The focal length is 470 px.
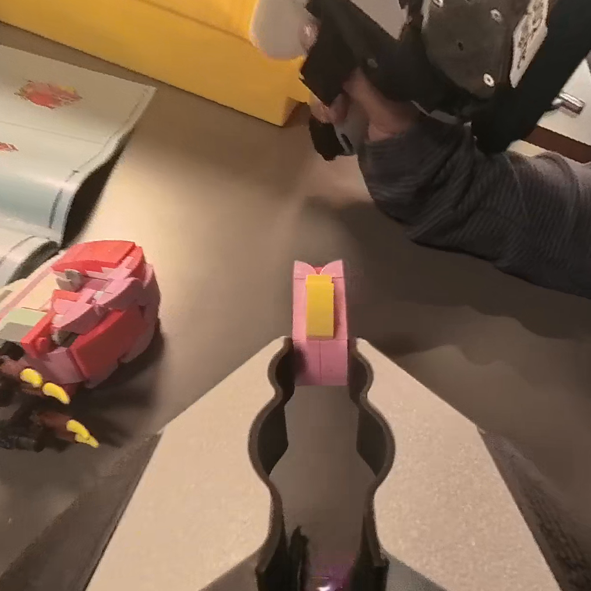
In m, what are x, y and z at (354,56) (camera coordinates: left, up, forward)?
(-0.028, 0.104, 0.242)

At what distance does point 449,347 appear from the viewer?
25.5cm

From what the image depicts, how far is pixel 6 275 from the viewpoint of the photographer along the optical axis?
0.211 m

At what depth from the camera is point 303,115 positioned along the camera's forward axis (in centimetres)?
41.8

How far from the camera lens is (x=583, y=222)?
0.953ft

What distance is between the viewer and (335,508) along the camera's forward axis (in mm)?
173

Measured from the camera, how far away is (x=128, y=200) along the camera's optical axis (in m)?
0.292

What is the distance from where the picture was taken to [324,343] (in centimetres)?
13.7

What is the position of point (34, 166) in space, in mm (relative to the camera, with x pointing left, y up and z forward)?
(134, 61, 273)

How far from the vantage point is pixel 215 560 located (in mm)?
64

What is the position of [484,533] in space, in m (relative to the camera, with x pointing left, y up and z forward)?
(-0.030, -0.038, 0.066)

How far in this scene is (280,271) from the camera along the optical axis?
27.3 centimetres
